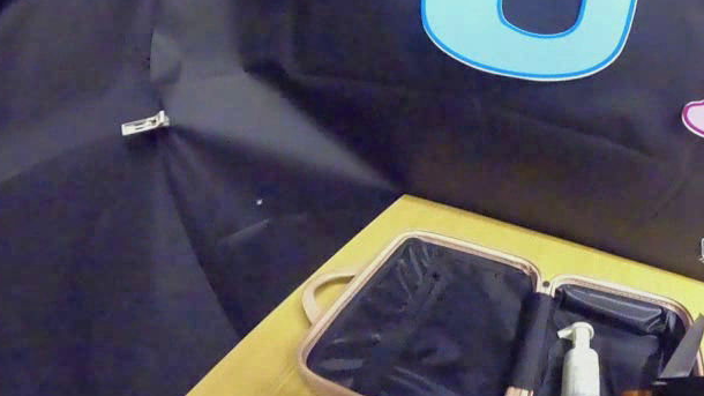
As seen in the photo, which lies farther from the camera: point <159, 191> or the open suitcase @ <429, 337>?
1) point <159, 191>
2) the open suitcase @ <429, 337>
1
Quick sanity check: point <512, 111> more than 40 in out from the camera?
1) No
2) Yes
1
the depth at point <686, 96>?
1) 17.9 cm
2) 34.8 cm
2
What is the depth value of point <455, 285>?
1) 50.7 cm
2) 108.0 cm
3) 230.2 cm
1
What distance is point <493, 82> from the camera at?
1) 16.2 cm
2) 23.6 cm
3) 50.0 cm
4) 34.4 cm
3
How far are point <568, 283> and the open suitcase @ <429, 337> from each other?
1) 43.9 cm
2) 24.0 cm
2
